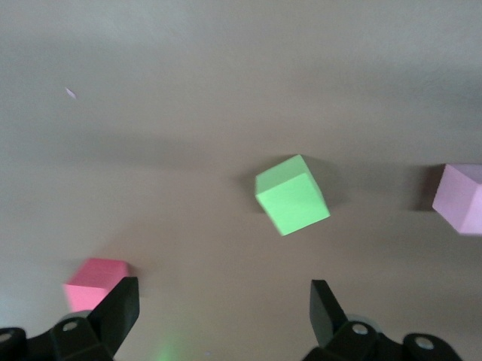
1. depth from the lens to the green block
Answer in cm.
approx. 31.4 cm
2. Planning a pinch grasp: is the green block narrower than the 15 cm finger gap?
yes
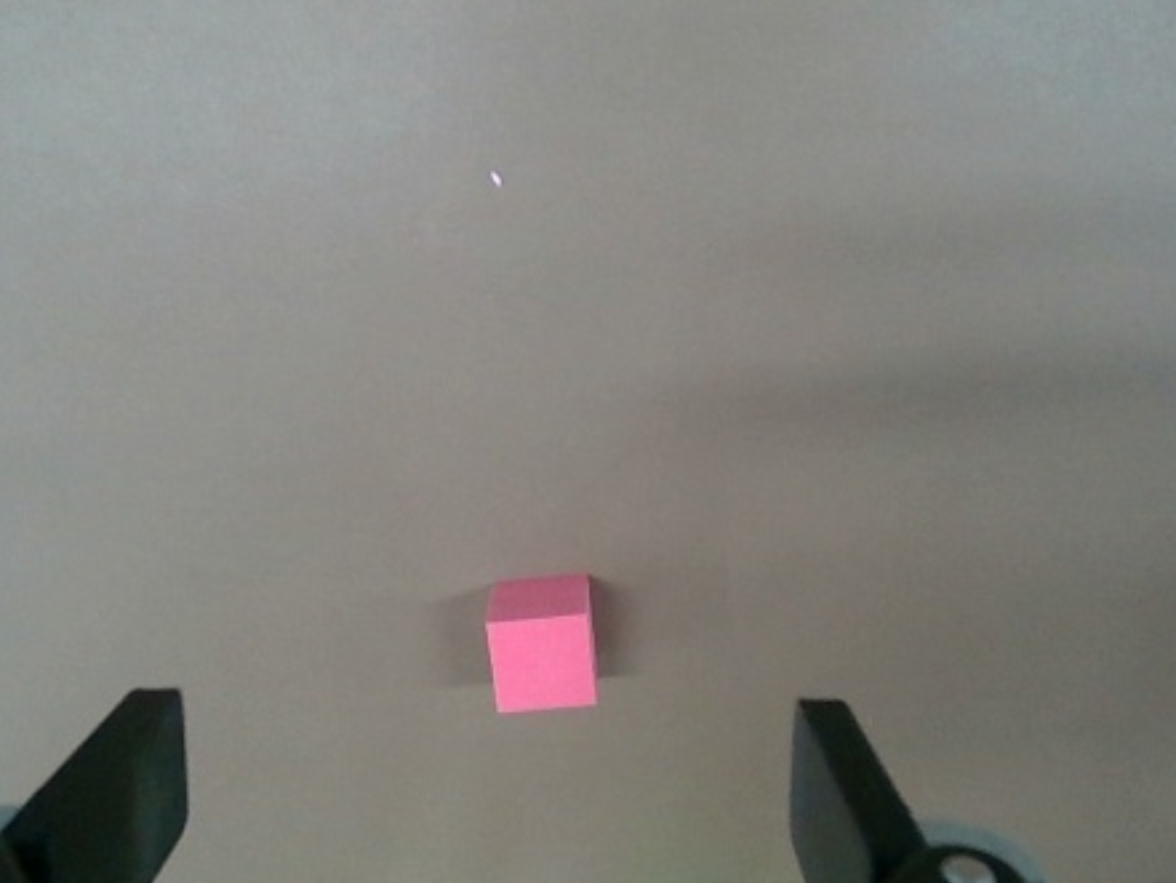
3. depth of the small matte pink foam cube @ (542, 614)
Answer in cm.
approx. 61.5 cm
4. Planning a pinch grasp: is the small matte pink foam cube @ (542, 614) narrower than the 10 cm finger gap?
yes
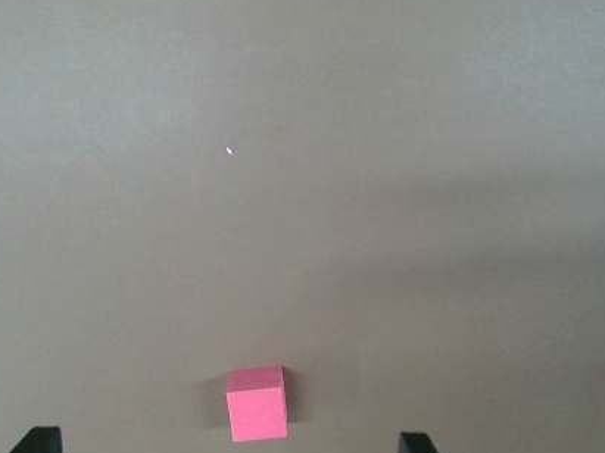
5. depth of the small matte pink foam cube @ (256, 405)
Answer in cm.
approx. 61.9 cm
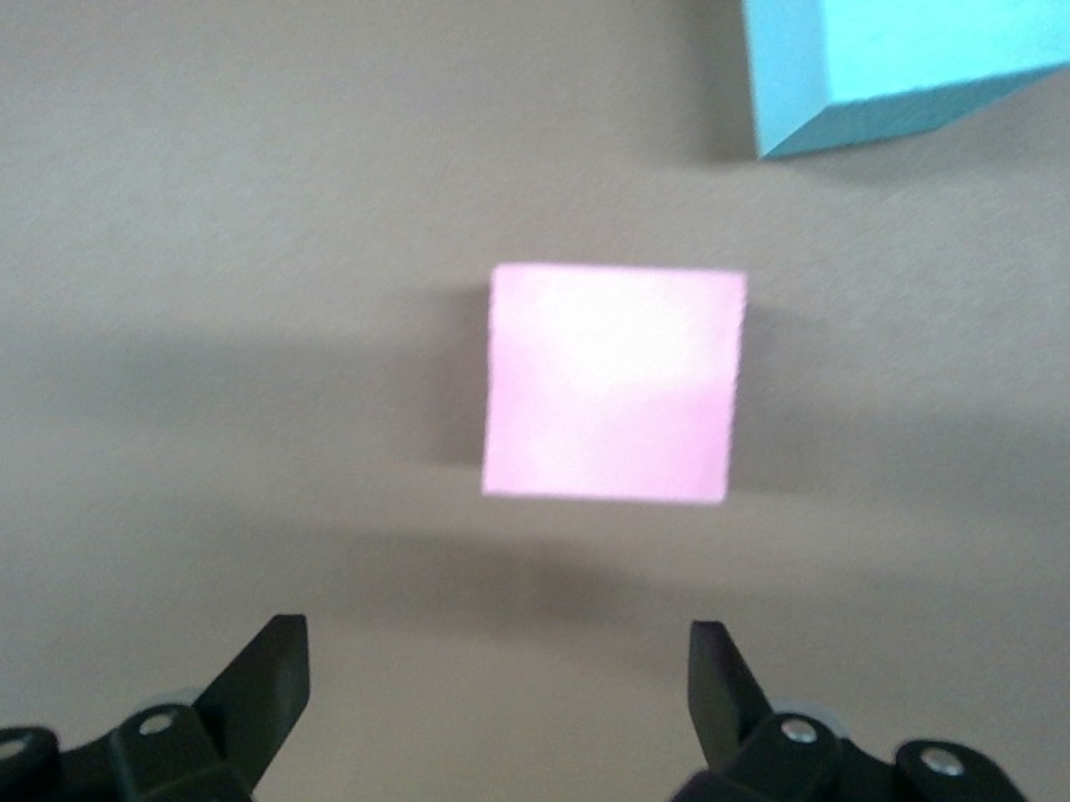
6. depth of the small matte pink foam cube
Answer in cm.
approx. 15.9 cm
